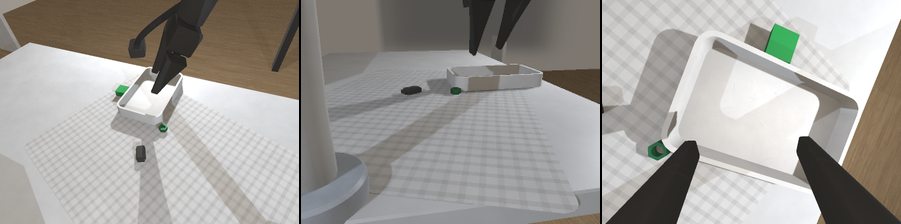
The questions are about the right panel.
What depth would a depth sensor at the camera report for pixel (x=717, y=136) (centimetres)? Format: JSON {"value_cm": 16.2}
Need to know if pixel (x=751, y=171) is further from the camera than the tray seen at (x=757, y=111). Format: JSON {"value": false}
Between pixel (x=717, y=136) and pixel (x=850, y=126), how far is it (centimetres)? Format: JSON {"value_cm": 16.7}
